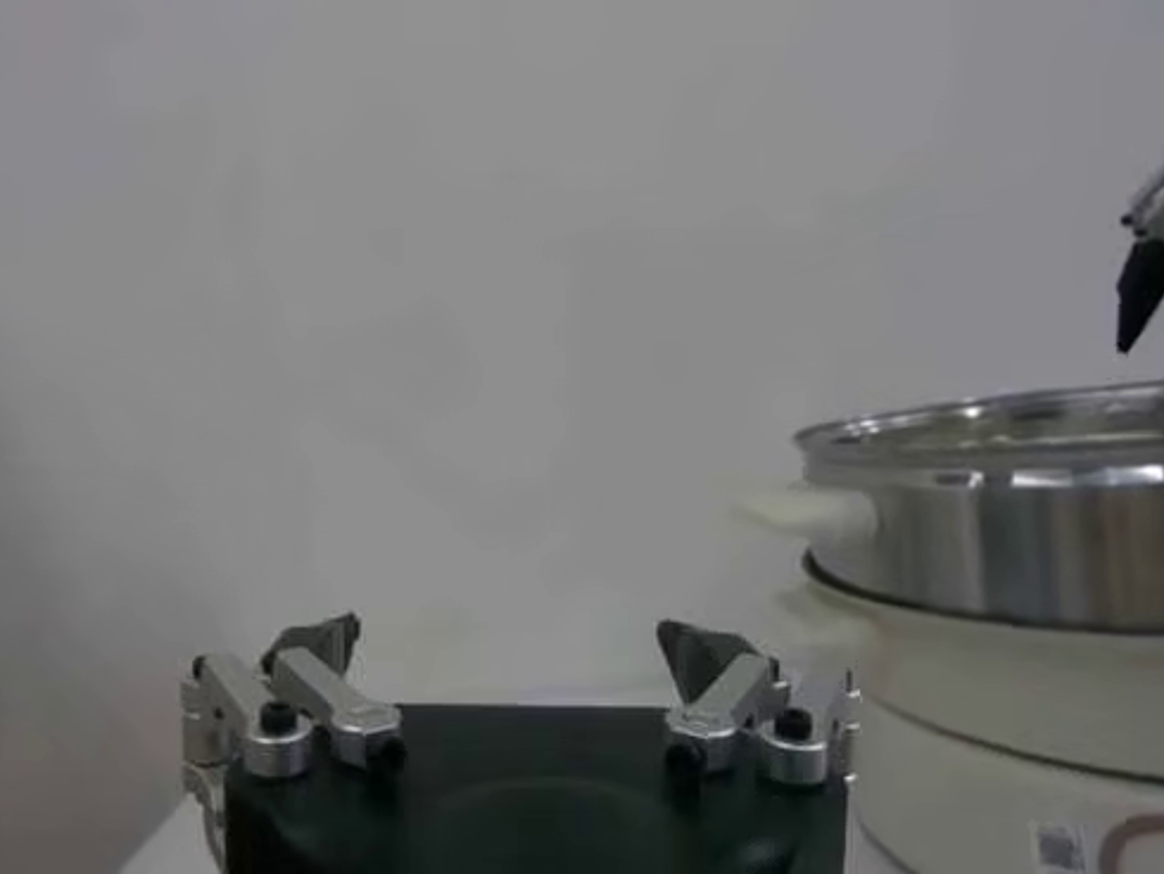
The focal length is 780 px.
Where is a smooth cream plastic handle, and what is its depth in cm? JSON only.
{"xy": [820, 514], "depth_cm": 39.0}
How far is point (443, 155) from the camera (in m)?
0.646
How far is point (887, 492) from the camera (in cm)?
36.4
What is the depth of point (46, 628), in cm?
72.4
